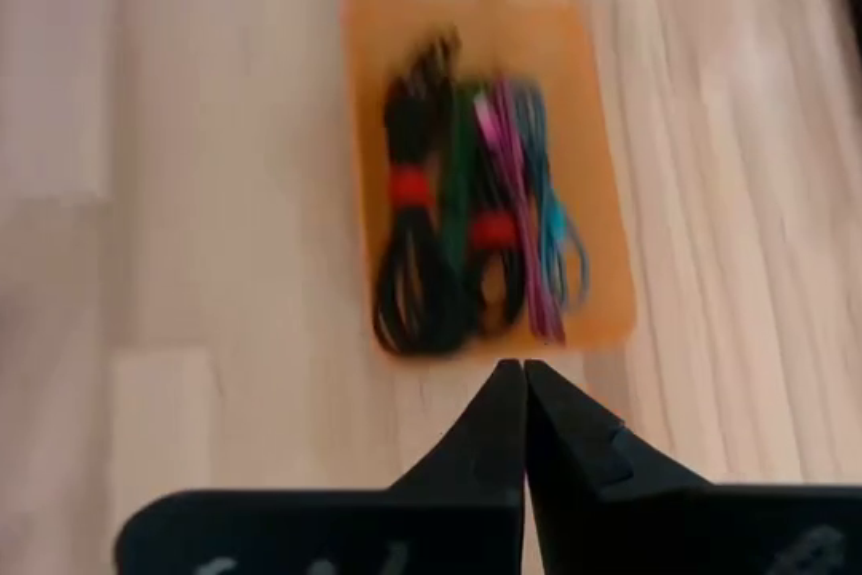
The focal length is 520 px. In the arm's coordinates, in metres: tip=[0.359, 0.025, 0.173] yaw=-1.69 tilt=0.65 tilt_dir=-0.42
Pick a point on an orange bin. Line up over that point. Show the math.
Orange bin: at (524, 37)
Where the gripper would land: (420, 407)
Gap right in the image ≈ 0.058 m
Gap up in the image ≈ 0.238 m
Image right, in the arm's axes = (cos(yaw), sin(yaw)) = (cos(-1.69), sin(-1.69)) = (-0.119, -0.993)
Image up, in the arm's axes = (-sin(yaw), cos(yaw)) = (0.993, -0.119)
Move = gap right × image right + gap up × image up = 0.058 × (-0.119, -0.993) + 0.238 × (0.993, -0.119) = (0.229, -0.086) m
Goal = tip + move = (0.359, 0.025) + (0.229, -0.086) = (0.588, -0.061) m
Distance to move = √(0.229² + (-0.086)²) = 0.245 m
Already lined up (within 0.02 m)? 0.245 ≥ 0.02, so no
